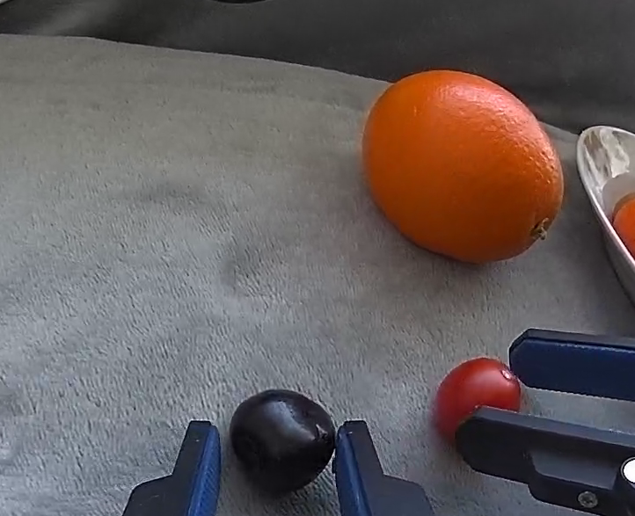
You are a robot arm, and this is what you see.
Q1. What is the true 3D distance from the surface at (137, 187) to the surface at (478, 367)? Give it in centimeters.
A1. about 12 cm

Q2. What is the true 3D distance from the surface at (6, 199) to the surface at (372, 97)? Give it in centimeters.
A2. about 17 cm

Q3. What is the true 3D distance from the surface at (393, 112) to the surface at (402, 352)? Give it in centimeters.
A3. about 8 cm

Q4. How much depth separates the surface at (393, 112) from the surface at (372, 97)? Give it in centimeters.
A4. about 8 cm

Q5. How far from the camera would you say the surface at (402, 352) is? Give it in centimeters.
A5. about 16 cm

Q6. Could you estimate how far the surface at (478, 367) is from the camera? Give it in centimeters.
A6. about 14 cm

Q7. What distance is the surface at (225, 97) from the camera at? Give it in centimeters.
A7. about 22 cm

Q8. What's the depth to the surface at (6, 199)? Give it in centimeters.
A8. about 15 cm

